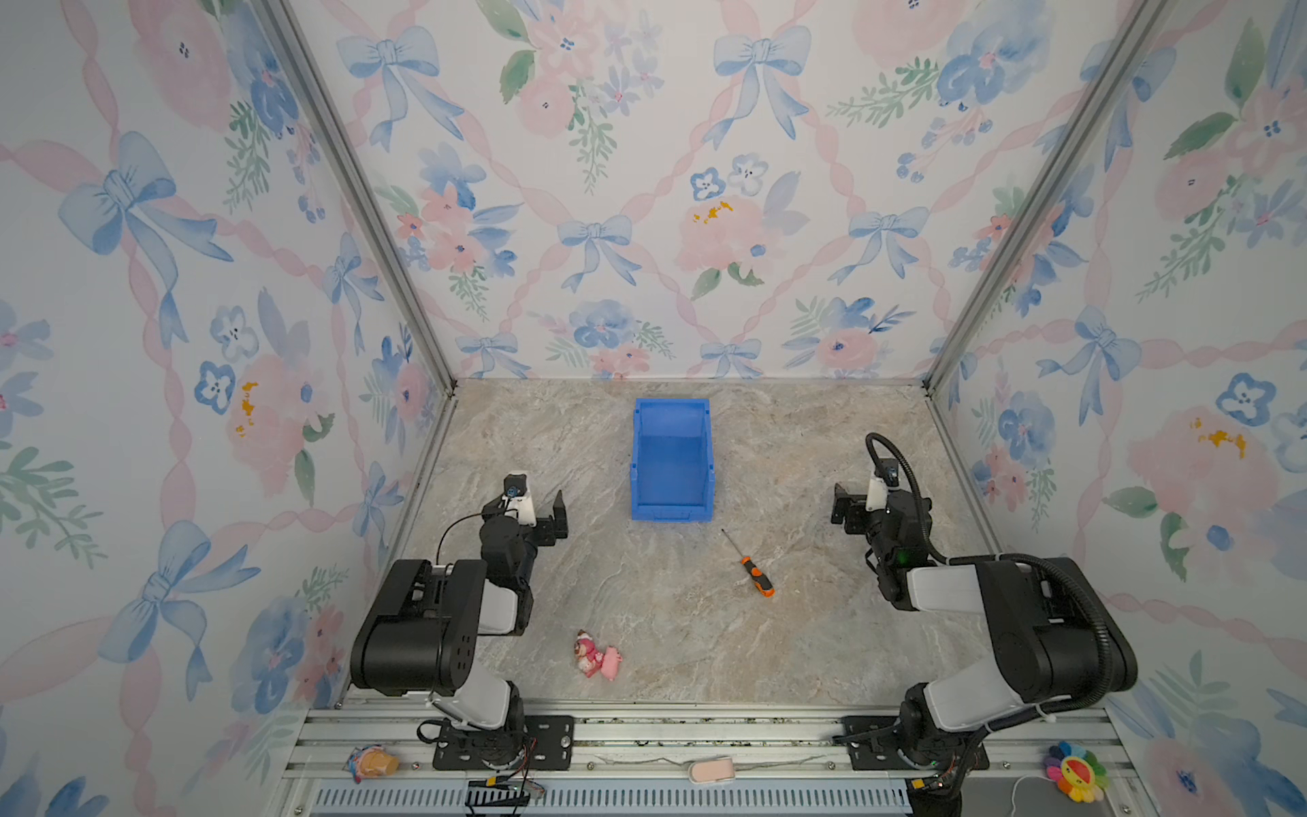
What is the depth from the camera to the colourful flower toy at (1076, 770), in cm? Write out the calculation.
Physical size ≈ 7.1 cm
Edges: (1060, 789), (1093, 752)
Apparent size = √((1093 - 1060)² + (789 - 752)²) = 50 px
Focal length ≈ 510 px
Distance = focal length × physical size / apparent size = 510 × 7.1 / 50 = 72.4 cm
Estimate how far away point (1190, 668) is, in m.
0.65
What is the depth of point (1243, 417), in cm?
58.7
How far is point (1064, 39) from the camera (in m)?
0.74
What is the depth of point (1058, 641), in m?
0.46
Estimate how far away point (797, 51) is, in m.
0.76
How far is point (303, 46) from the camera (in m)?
0.73
